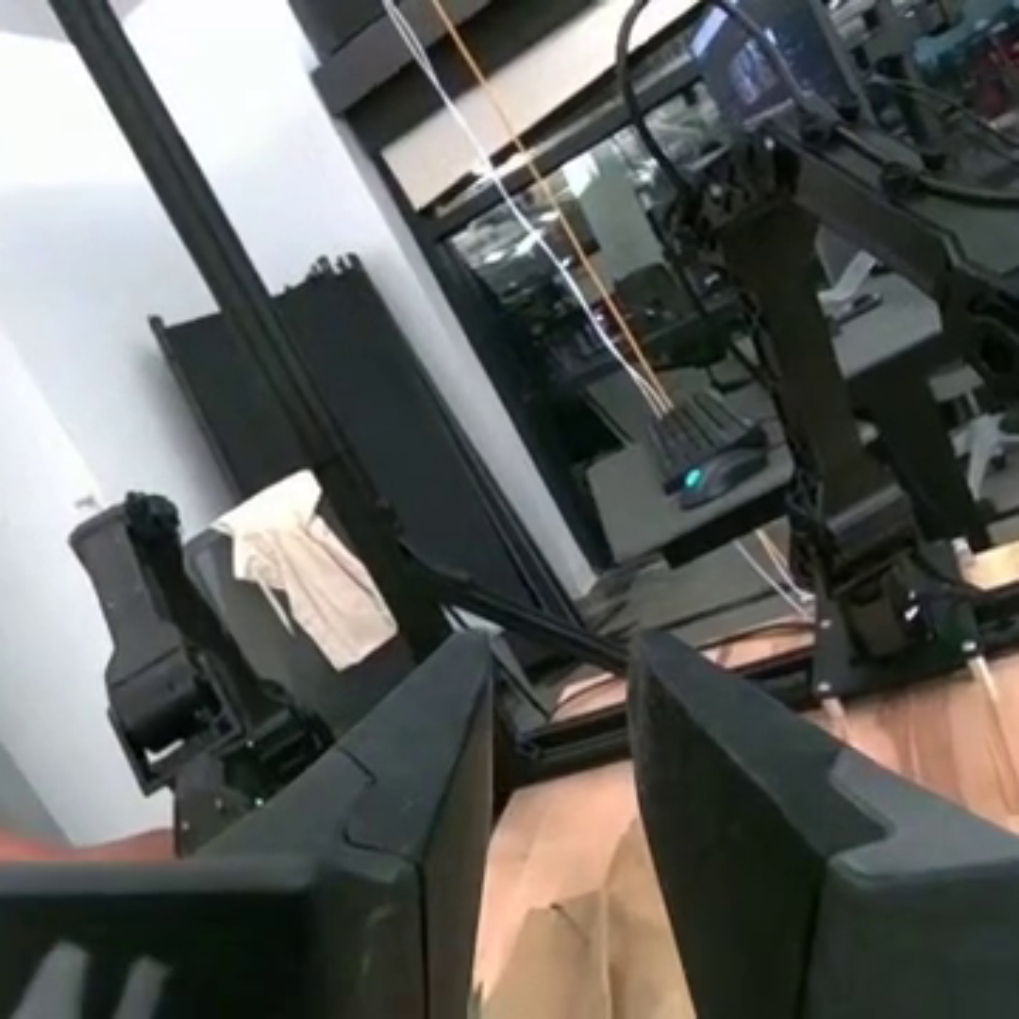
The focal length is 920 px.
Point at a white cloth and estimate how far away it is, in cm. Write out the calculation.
Location: (292, 556)
Endpoints: (258, 497), (352, 664)
Apparent size = √((352 - 258)² + (664 - 497)²) = 192 px
True size ≈ 43.4 cm
Depth = focal length · true size / apparent size = 920 · 43.4 / 192 = 208.0 cm
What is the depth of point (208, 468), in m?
3.421
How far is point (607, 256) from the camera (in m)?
3.504
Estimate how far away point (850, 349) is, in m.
1.201
